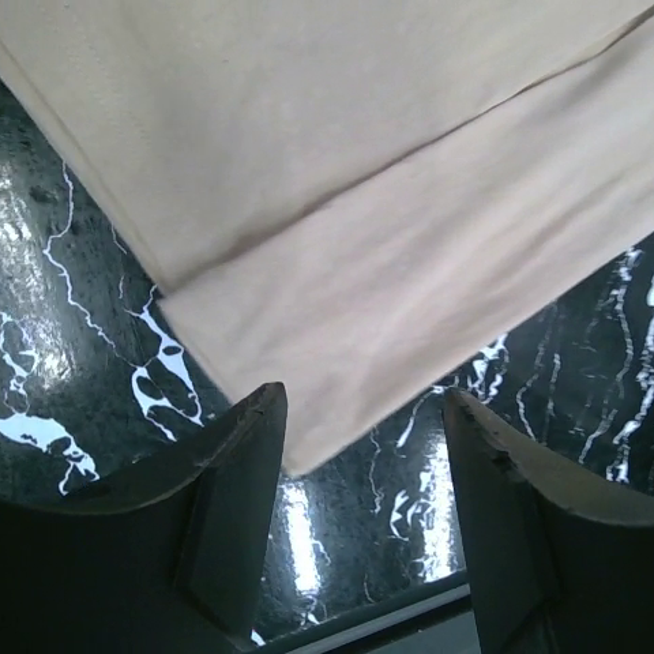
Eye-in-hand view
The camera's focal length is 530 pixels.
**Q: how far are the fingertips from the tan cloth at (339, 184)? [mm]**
113 mm

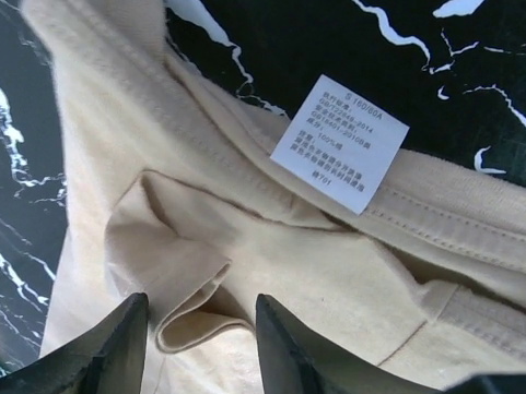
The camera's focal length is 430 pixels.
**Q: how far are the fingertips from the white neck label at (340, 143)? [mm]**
69 mm

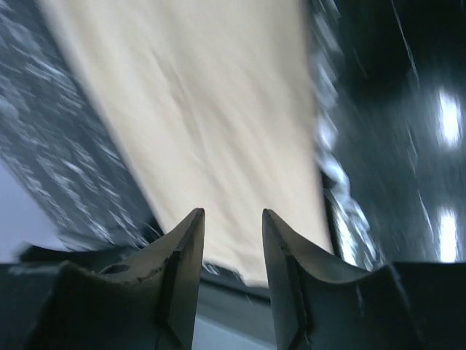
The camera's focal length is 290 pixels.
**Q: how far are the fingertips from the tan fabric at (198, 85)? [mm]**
122 mm

